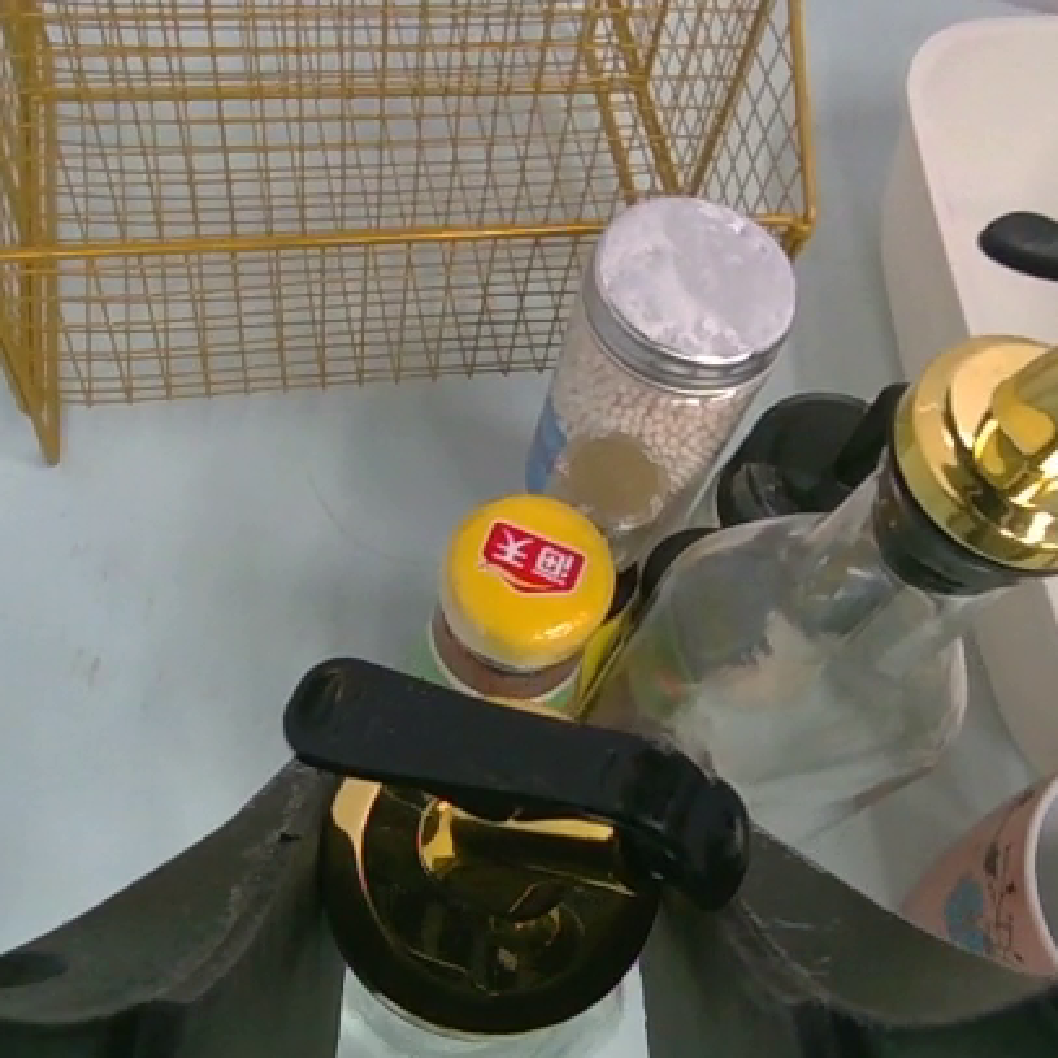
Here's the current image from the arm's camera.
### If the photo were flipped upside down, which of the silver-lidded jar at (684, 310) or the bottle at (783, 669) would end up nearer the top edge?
the bottle

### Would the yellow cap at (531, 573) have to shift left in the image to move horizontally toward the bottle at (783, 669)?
no

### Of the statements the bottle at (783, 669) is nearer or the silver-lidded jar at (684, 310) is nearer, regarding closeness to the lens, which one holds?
the bottle is nearer

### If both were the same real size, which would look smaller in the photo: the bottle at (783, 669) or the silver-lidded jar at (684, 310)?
the silver-lidded jar

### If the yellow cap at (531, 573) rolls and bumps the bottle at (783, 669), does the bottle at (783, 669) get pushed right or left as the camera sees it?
right

